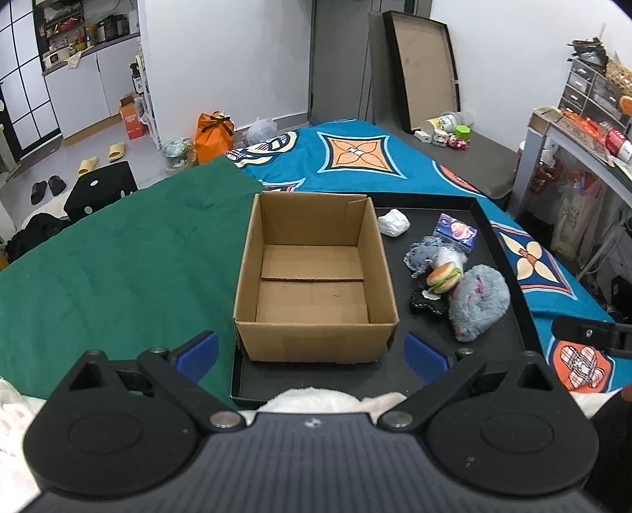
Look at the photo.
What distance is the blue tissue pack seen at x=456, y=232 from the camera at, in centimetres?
45.3 centimetres
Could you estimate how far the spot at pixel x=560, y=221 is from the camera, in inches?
25.4 inches
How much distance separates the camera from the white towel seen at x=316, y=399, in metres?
0.225 metres
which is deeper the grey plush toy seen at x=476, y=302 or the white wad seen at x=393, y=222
the white wad
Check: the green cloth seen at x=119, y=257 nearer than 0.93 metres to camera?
yes
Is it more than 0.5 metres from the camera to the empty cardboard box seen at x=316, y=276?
no
